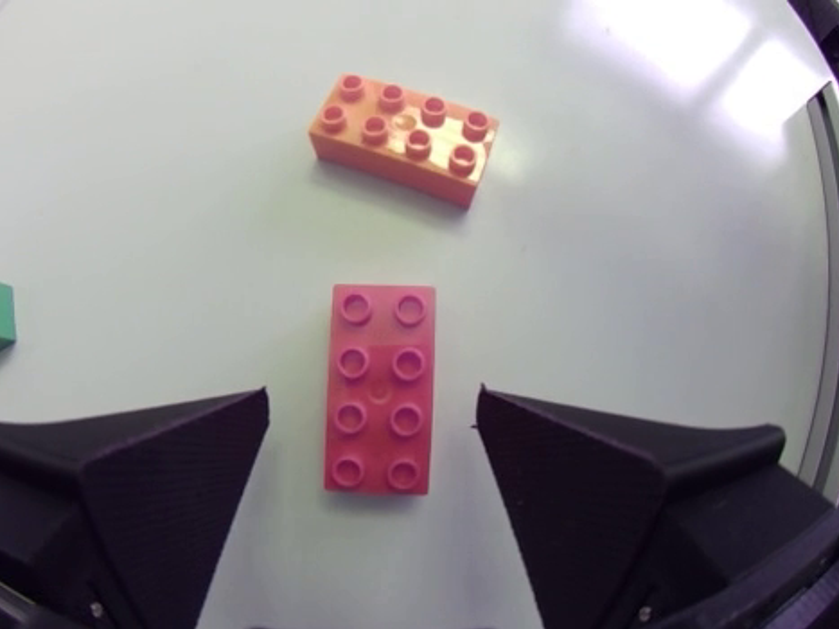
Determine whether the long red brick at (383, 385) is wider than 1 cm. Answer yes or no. Yes
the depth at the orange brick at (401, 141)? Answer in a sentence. The camera's distance to the orange brick at (401, 141) comes out to 13.3 cm.
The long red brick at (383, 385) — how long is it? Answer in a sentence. The longest visible dimension of the long red brick at (383, 385) is 6.2 cm.
